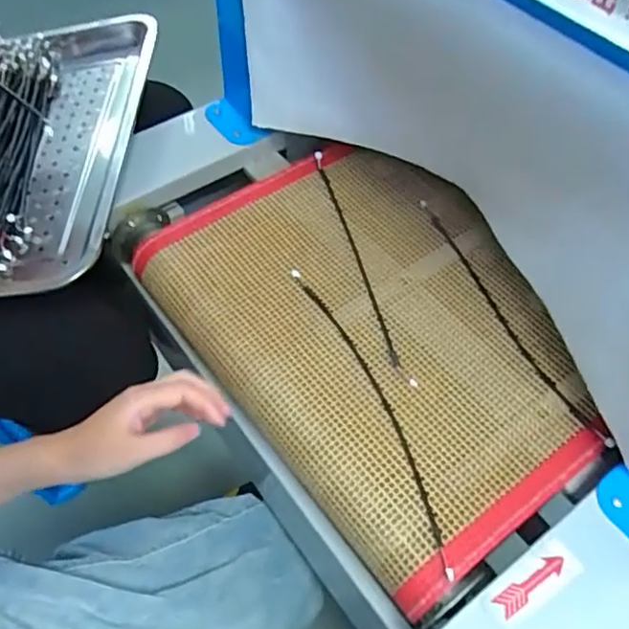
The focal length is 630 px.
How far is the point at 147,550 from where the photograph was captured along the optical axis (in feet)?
1.853

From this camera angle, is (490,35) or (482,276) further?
(482,276)

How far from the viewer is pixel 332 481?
0.483 meters

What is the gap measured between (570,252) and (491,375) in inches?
4.71

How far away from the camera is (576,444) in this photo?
0.485 metres

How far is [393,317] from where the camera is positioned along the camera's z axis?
554mm

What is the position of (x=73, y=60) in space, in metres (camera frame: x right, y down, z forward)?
(-0.291, -0.306, 0.756)

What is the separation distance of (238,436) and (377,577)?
0.575 metres

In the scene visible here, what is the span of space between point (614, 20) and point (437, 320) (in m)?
0.289

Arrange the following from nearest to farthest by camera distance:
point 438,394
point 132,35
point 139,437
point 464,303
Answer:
point 139,437, point 438,394, point 464,303, point 132,35

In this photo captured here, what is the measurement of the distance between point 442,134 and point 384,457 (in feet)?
0.839

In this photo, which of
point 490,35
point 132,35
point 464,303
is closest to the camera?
point 490,35

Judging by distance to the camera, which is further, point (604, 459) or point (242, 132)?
point (242, 132)

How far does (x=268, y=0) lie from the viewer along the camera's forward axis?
57.5 cm

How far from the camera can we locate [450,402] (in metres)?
0.508

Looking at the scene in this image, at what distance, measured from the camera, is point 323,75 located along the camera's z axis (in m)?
0.578

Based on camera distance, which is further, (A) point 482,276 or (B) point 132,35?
(B) point 132,35

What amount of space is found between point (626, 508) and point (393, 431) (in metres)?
0.167

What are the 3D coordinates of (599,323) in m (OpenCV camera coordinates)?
(0.207, 0.006, 0.465)

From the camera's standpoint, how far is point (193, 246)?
588 millimetres

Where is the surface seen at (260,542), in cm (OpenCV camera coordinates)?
(-5.0, 21.4, 59.8)

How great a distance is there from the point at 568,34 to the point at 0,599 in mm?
548

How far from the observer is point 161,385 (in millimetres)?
465
